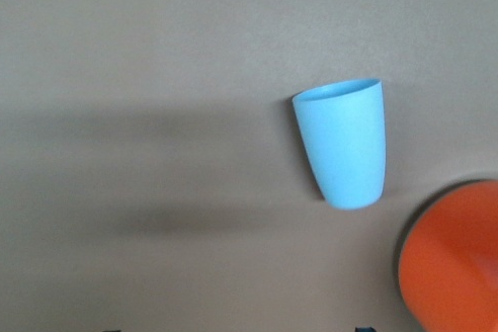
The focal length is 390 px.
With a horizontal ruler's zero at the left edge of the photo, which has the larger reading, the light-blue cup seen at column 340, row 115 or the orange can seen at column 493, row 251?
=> The orange can
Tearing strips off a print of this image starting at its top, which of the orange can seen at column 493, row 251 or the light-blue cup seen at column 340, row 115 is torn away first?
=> The light-blue cup
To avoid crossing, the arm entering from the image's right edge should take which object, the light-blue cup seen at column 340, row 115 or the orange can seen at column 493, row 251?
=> The orange can
